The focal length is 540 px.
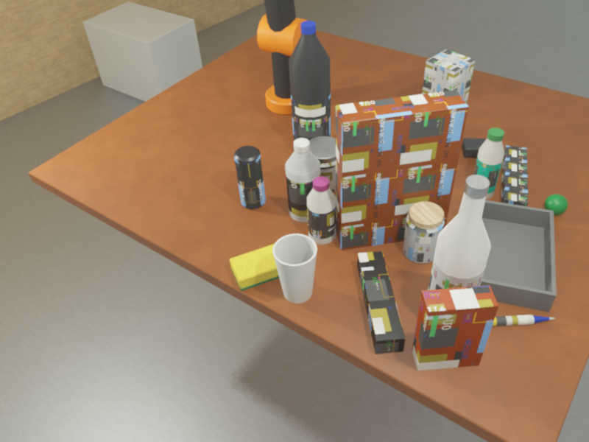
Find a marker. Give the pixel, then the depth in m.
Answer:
(518, 320), 0.893 m

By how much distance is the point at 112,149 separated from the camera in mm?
1344

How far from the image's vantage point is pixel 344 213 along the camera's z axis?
38.72 inches

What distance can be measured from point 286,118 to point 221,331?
2.717ft

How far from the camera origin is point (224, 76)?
1593mm

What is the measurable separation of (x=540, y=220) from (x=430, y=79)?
377 mm

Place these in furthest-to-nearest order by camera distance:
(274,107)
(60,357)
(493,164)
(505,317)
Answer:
(60,357)
(274,107)
(493,164)
(505,317)

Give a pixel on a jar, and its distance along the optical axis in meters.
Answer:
(422,231), 0.955 meters

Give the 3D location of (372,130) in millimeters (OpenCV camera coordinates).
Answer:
(127, -147, 869)

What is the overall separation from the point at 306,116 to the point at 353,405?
925mm

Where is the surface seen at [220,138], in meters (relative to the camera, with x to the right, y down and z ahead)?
(-0.187, -0.209, 1.357)

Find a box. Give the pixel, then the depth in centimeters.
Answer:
(394, 163), 92.2 centimeters

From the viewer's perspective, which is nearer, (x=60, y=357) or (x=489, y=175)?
(x=489, y=175)

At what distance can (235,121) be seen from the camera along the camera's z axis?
1.411 meters

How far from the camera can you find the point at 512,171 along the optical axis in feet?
3.740

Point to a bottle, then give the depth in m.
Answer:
[300, 178], 1.036 m

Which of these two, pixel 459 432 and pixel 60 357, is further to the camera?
pixel 60 357

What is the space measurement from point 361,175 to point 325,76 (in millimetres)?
309

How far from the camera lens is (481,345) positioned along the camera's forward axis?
0.813 metres

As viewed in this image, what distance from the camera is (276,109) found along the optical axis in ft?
4.639

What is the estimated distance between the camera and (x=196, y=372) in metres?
1.752
